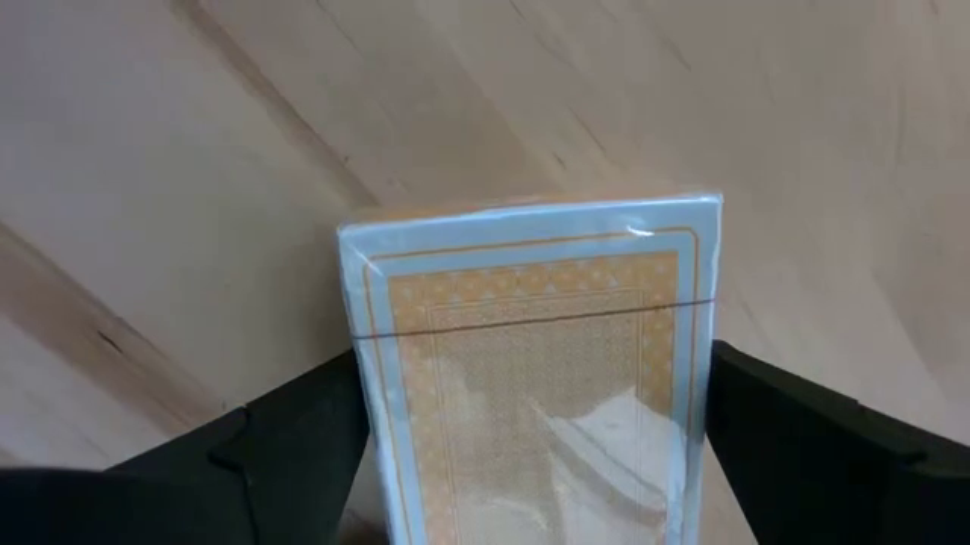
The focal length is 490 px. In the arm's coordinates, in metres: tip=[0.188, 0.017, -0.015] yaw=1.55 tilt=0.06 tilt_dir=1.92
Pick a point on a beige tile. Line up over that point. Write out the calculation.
Beige tile: pixel (529, 341)
Going straight down, the gripper lands at: (534, 362)
Gap right in the image ≈ -0.004 m
Gap up in the image ≈ 0.015 m
Image right, in the arm's axes = (cos(yaw), sin(yaw)) = (cos(1.55), sin(1.55)) = (0.021, 1.000)
Image up, in the arm's axes = (-sin(yaw), cos(yaw)) = (-1.000, 0.021)
Move = gap right × image right + gap up × image up = -0.004 × (0.021, 1.000) + 0.015 × (-1.000, 0.021) = (-0.015, -0.004) m
Target = tip + move = (0.188, 0.017) + (-0.015, -0.004) = (0.173, 0.013) m
Distance to move = √((-0.015)² + (-0.004)²) = 0.016 m
Lined up already (within 0.02 m)? 0.016 < 0.02, so yes
